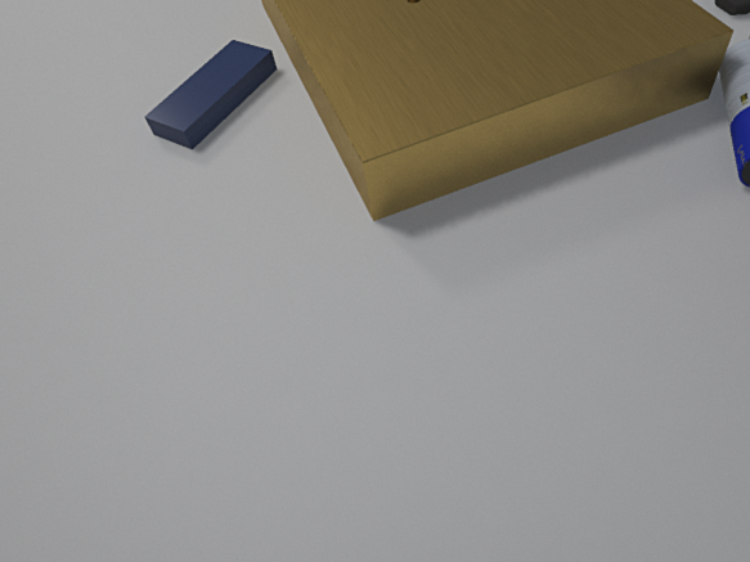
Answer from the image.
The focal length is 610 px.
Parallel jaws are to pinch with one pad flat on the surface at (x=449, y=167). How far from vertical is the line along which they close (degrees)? 90 deg
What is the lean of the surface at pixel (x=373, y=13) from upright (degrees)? 90 deg
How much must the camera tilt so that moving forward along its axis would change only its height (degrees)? 38 deg
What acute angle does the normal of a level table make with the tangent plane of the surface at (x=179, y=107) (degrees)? 90 deg
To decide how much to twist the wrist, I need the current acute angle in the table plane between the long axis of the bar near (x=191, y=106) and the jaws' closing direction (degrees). 55 deg
